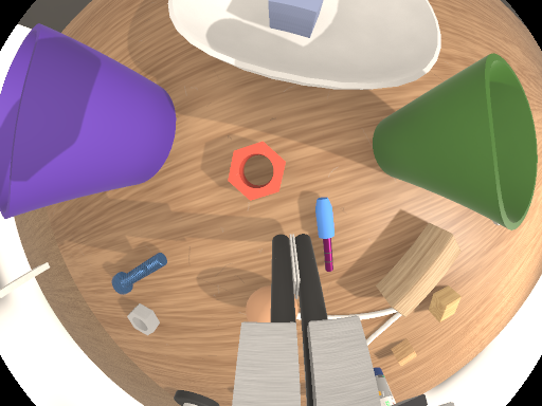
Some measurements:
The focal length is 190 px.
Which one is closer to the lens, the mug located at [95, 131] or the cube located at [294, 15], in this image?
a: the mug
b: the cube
a
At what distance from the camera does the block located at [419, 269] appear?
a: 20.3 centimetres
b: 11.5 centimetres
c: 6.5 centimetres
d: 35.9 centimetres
b
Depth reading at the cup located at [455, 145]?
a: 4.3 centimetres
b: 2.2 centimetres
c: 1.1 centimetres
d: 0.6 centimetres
a
